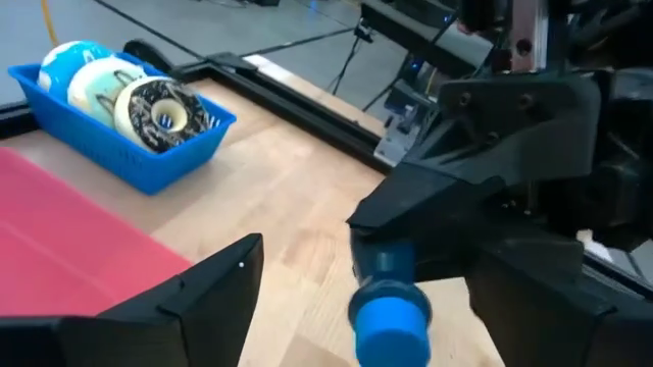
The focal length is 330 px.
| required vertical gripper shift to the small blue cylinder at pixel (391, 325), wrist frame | 0.1 in down |
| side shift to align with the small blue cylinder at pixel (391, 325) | 0.2 in to the right |
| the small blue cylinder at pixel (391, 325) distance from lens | 3.1 in |
